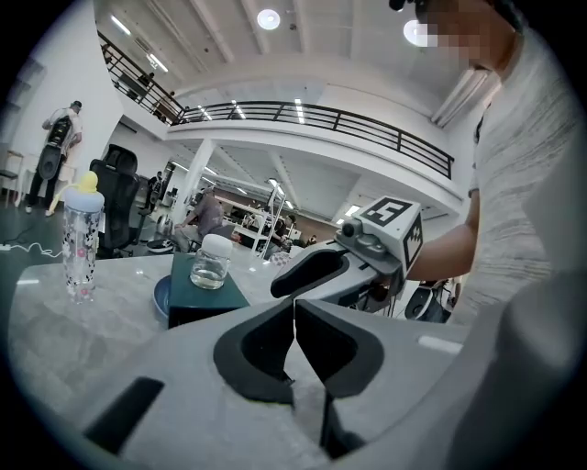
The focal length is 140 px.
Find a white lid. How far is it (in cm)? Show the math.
Pixel: (217, 245)
Edges: (202, 240), (231, 251)
Size in the image = √((231 - 202)² + (251 - 240)²) = 31 px
Actual size ≈ 6.2 cm
Depth = focal length × actual size / size in the image = 140 × 6.2 / 31 = 28.0 cm
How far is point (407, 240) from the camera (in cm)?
11.8
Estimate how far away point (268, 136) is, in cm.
242.8
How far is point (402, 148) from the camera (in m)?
2.17
